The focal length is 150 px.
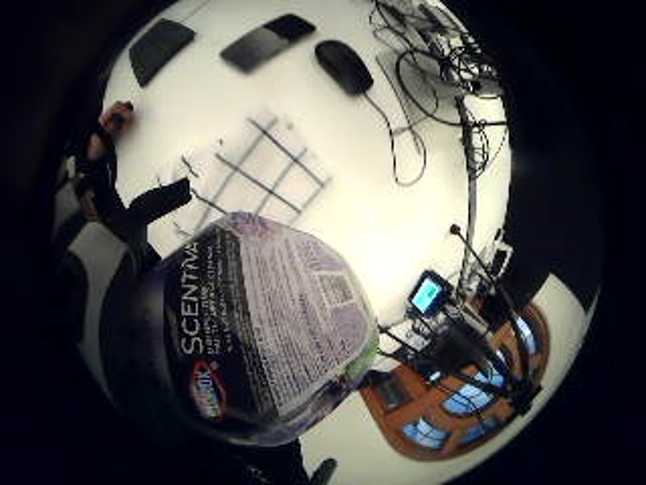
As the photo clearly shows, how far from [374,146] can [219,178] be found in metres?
0.247

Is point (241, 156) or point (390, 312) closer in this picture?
point (241, 156)

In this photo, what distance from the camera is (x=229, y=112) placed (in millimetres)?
145

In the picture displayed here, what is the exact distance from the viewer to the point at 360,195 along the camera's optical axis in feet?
0.859

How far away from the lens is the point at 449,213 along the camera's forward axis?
1.261 feet

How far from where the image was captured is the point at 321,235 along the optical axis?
0.873 ft

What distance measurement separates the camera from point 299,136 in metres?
0.189

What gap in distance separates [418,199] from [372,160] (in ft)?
0.523

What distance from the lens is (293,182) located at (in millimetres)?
206

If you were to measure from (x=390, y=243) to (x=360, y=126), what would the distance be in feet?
0.824

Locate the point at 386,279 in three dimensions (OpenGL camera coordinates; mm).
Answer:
(160, -126, -389)

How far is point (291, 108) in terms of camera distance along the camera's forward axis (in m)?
0.171

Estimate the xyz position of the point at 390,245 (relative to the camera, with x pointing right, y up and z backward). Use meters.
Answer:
(0.147, -0.028, -0.340)

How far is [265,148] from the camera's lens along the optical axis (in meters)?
0.177

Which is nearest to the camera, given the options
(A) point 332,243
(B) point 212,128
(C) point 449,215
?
(B) point 212,128

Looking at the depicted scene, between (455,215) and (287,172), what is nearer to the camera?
(287,172)

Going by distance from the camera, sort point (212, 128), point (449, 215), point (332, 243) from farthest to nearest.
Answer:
point (449, 215)
point (332, 243)
point (212, 128)

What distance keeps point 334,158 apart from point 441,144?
0.944 feet

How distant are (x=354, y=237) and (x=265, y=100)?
273mm

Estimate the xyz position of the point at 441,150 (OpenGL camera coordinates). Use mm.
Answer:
(276, 203, -284)

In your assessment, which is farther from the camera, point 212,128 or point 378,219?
point 378,219

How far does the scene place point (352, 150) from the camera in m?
0.227

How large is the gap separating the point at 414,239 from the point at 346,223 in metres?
0.216
